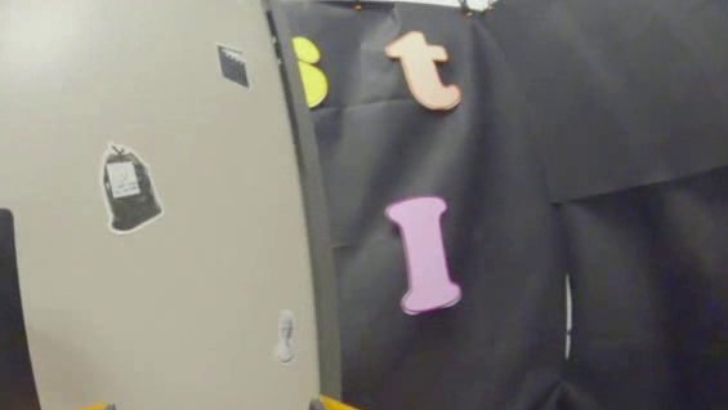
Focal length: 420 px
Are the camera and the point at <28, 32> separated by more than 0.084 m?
Yes.

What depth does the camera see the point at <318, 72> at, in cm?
The camera is 100.1 cm from the point at <318, 72>.

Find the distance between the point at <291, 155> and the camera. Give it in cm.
Close to 38.6 cm.

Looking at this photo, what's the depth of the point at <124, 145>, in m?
Approximately 0.195 m.

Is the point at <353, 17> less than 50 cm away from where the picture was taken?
No.

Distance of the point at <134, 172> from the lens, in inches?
Somewhere near 7.9 in.

